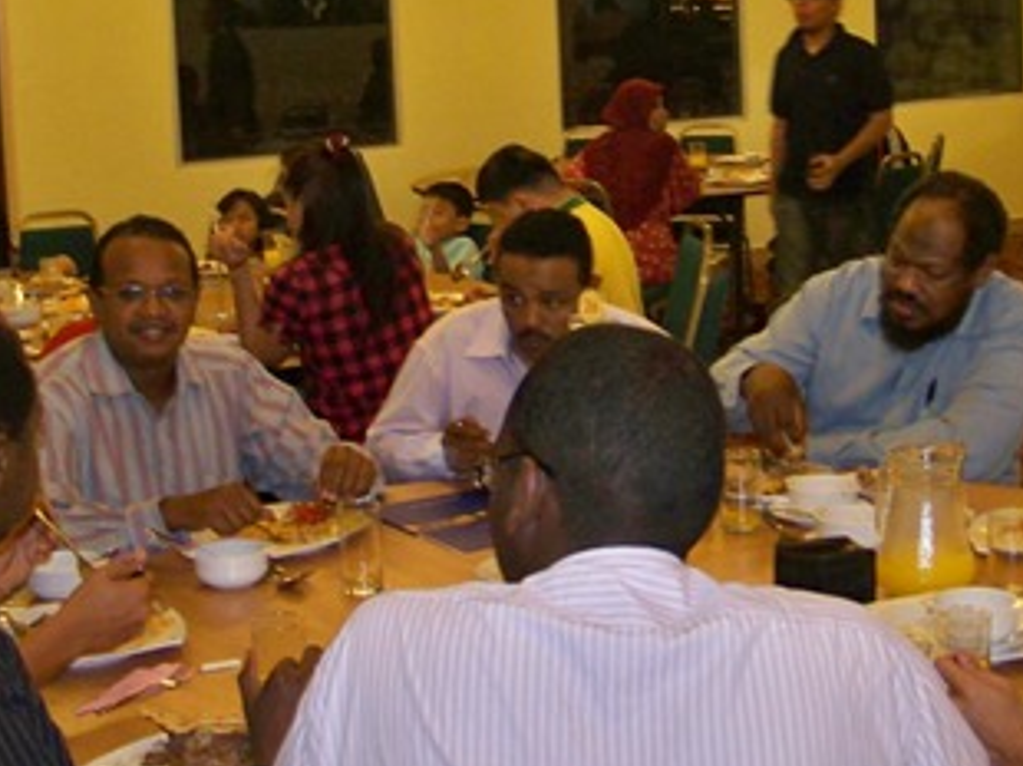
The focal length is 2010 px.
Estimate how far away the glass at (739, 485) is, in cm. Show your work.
Edges: (744, 446), (740, 534)
Real size ≈ 13.1 cm
Size in the image = √((744 - 740)² + (534 - 446)²) = 88 px
Depth = focal length × real size / size in the image = 2010 × 13.1 / 88 = 299.2 cm
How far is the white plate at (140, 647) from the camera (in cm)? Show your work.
Edges: (71, 664), (188, 634)
Real size ≈ 15.5 cm
Size in the image = √((188 - 71)² + (664 - 634)²) = 121 px
Depth = focal length × real size / size in the image = 2010 × 15.5 / 121 = 257.5 cm
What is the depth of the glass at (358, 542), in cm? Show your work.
Edges: (358, 498), (362, 599)
Real size ≈ 13.9 cm
Size in the image = √((362 - 358)² + (599 - 498)²) = 101 px
Depth = focal length × real size / size in the image = 2010 × 13.9 / 101 = 276.6 cm
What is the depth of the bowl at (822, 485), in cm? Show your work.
Edges: (784, 487), (860, 487)
Real size ≈ 11.9 cm
Size in the image = 860 - 784 = 76 px
Depth = focal length × real size / size in the image = 2010 × 11.9 / 76 = 314.7 cm
